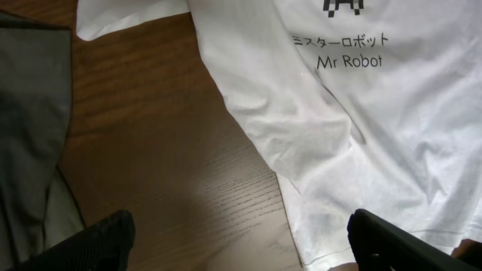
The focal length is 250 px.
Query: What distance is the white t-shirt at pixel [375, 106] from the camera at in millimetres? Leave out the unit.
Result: 293
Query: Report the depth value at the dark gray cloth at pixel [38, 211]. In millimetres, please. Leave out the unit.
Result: 228
